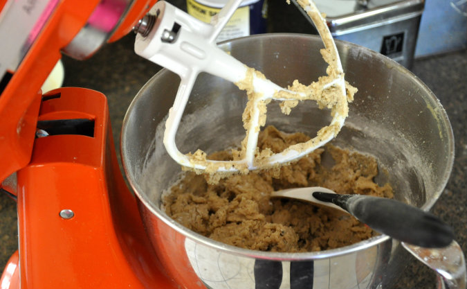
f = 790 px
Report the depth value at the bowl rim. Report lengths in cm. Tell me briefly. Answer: Estimated at 47.6 centimeters.
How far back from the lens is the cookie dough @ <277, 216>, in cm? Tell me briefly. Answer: Estimated at 62.1 centimeters.
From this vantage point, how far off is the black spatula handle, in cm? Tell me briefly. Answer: Its depth is about 45.6 centimeters.
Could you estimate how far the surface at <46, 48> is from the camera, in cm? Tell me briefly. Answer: Approximately 44.3 centimeters.
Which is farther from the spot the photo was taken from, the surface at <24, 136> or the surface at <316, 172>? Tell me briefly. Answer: The surface at <316, 172> lies farther out.
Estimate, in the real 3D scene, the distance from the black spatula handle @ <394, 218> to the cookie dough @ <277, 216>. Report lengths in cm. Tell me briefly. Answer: It comes to 17.6 centimeters.
